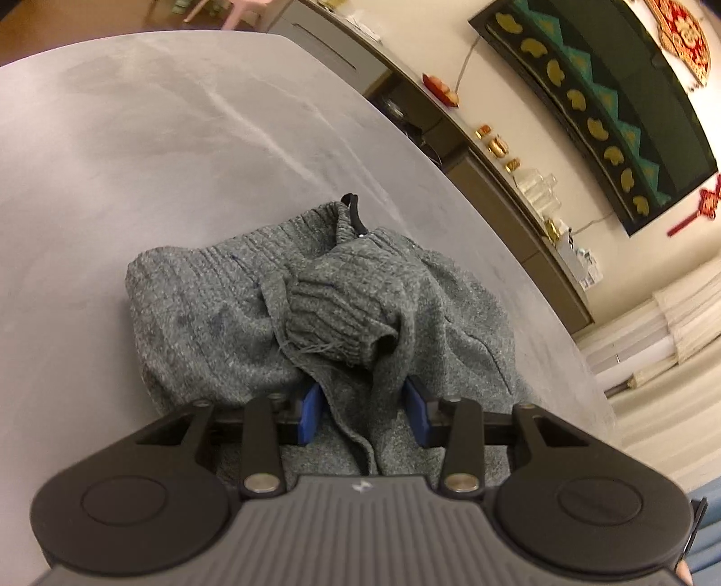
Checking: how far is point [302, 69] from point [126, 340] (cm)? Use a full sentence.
The actual distance between point [302, 69] and point [126, 340] is close to 43cm.
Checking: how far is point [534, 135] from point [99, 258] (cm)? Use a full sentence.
The actual distance between point [534, 135] and point [99, 258] is close to 186cm.
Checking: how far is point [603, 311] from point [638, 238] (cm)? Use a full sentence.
The actual distance between point [603, 311] and point [638, 238] is close to 58cm.
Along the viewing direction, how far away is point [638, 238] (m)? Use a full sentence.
Measured from the camera, point [638, 238] is 1.49m away.
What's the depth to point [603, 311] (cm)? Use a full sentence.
Point [603, 311] sits 187cm from the camera.
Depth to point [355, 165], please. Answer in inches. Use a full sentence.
The camera sees point [355, 165] at a depth of 12in.
